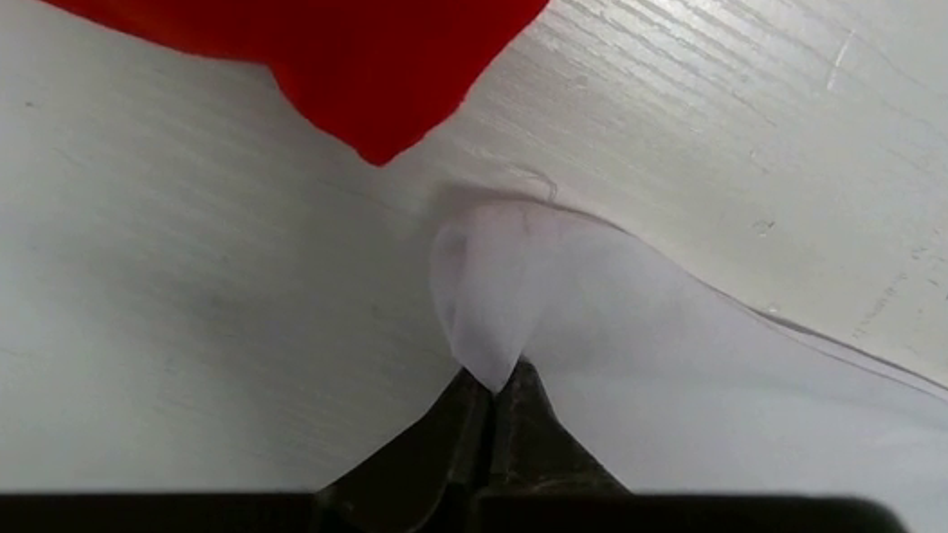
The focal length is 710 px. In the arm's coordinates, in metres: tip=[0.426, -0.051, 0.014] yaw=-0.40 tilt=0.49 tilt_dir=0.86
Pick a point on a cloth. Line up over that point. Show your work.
Cloth: at (689, 391)
Going straight down, the gripper lands at: (498, 372)
Gap right in the picture ≈ 0.043 m
Gap up in the picture ≈ -0.009 m
Picture right, in the arm's axes = (cos(yaw), sin(yaw)) = (cos(-0.40), sin(-0.40)) = (0.921, -0.389)
Picture up, in the arm's axes = (-sin(yaw), cos(yaw)) = (0.389, 0.921)
Move = gap right × picture right + gap up × picture up = 0.043 × (0.921, -0.389) + (-0.009) × (0.389, 0.921) = (0.036, -0.025) m
New position = tip + move = (0.426, -0.051) + (0.036, -0.025) = (0.462, -0.076) m
Distance to move = √(0.036² + (-0.025)²) = 0.044 m
Lined up to begin with (within 0.02 m)? 0.044 ≥ 0.02, so no
